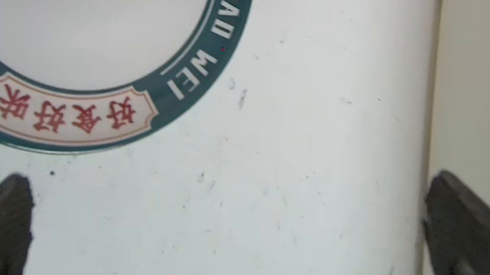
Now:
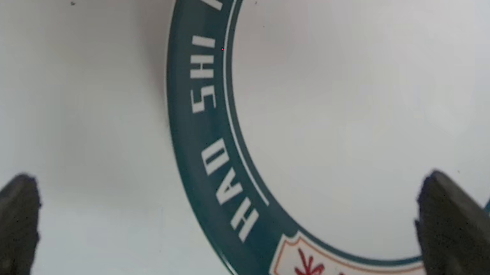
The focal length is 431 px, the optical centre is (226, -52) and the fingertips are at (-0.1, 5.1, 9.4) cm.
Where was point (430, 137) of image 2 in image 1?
out of view
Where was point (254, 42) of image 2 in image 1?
out of view
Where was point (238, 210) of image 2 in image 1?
out of view
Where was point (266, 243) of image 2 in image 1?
out of view
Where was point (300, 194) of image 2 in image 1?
[11, 44]
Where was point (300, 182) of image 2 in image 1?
[12, 34]
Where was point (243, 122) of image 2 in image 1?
out of view
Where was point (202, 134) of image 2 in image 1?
out of view
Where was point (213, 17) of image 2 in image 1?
out of view
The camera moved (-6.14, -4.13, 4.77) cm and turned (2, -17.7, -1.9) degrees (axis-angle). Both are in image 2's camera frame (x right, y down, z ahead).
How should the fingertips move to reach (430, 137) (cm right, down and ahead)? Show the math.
In image 1: out of view, so can't triangulate
Depth: about 18.1 cm
Right of the camera: about 8.6 cm
Down from the camera: about 7.5 cm
Offset = (right, down, depth) - fingertips = (8.6, 7.5, 18.1) - (-0.1, 5.1, 9.4) = (8.7, 2.4, 8.7) cm
Would the fingertips close on that exact spot? no
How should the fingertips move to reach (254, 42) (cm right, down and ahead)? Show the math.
In image 1: out of view, so can't triangulate
Depth: about 16.8 cm
Right of the camera: about 1.1 cm
Down from the camera: about 3.4 cm
Offset = (right, down, depth) - fingertips = (1.1, 3.4, 16.8) - (-0.1, 5.1, 9.4) = (1.2, -1.7, 7.4) cm
Would the fingertips close on that exact spot? no
